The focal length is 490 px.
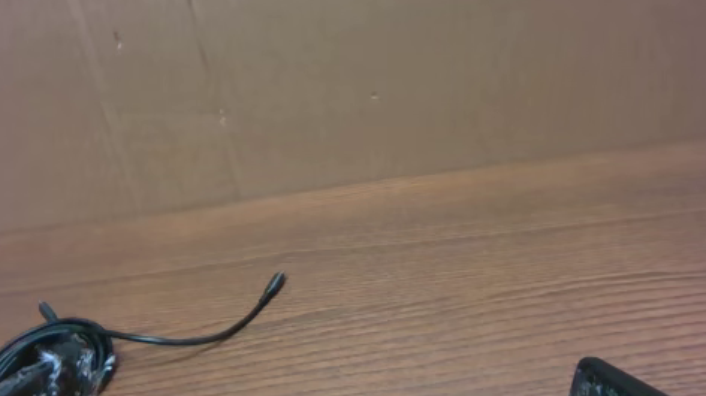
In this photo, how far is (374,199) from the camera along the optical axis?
0.587 metres

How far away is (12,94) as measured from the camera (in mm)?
594

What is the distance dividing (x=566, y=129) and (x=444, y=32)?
0.196 metres

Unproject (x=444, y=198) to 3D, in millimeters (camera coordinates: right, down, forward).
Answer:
(105, 0, 563)

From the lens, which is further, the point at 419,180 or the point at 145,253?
the point at 419,180

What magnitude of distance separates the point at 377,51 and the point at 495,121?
0.170 m

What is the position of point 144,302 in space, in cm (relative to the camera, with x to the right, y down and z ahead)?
(-20.2, 10.1, 46.0)

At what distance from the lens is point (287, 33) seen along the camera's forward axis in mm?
564

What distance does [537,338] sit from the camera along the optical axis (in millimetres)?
345

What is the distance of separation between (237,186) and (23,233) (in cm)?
31.4

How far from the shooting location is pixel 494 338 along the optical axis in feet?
1.153

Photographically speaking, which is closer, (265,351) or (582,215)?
(265,351)

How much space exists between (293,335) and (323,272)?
3.41 inches

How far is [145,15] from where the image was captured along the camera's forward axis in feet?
1.820

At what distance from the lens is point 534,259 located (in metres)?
0.431

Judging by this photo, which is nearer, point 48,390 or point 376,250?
point 48,390

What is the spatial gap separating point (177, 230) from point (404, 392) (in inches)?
15.02

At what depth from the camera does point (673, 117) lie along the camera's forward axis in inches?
23.73

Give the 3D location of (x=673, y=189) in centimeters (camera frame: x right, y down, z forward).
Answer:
(32.7, -0.9, 50.4)

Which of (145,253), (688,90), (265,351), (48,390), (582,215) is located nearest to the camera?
(48,390)

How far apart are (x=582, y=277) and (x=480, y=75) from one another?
28.2cm

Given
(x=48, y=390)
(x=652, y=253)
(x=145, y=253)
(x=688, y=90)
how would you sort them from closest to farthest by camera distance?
(x=48, y=390)
(x=652, y=253)
(x=145, y=253)
(x=688, y=90)

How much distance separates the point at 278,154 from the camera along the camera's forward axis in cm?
62.6
